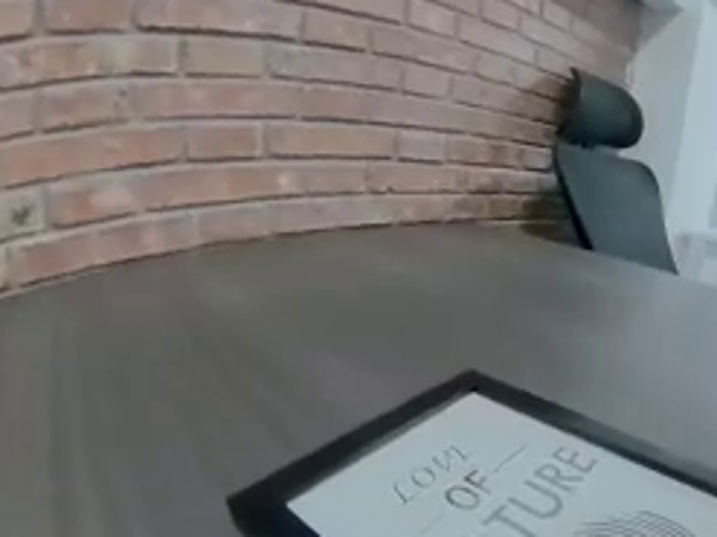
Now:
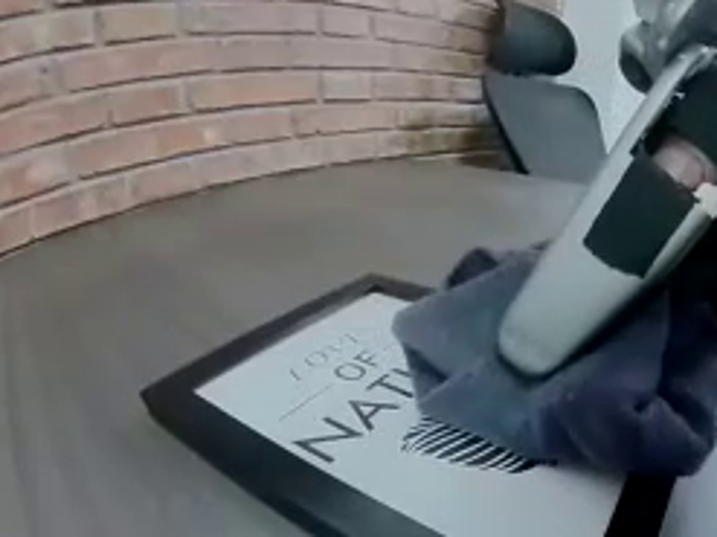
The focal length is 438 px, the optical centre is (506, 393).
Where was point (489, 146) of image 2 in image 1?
[552, 216]
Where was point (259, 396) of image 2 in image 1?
[363, 521]
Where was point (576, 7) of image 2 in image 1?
[642, 81]
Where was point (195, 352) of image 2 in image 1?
[285, 453]
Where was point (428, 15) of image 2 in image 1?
[505, 82]
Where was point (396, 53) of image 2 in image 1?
[472, 117]
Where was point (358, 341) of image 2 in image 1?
[466, 456]
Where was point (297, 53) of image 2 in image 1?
[377, 110]
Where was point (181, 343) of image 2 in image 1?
[260, 428]
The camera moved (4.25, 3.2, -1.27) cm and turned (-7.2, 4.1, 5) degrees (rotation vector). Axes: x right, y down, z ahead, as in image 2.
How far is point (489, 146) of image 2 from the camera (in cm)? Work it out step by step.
Same point in image 1: (552, 216)
Lens distortion: too large to triangulate
Estimated depth ~ 108.5 cm
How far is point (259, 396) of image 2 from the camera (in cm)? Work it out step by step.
Same point in image 1: (363, 521)
Lens distortion: too large to triangulate
Estimated depth ~ 17.0 cm
